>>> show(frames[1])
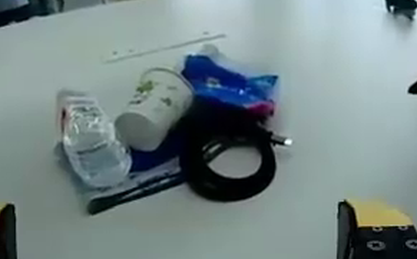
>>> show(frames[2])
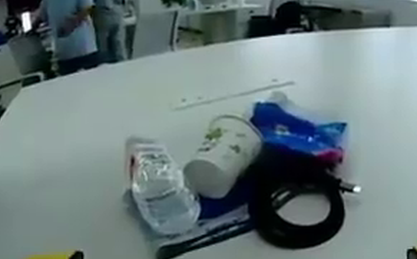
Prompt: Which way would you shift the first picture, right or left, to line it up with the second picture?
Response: right

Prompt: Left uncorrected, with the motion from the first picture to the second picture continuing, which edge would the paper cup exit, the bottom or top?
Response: bottom

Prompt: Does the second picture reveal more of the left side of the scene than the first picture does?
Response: yes

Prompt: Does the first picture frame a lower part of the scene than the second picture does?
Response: yes

